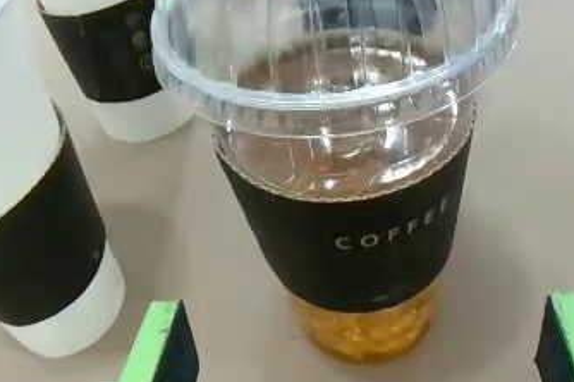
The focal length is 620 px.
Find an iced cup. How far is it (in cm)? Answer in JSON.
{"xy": [334, 16], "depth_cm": 12.3}
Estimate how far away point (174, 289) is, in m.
0.261
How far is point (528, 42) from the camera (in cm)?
38.3
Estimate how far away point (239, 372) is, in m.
0.231
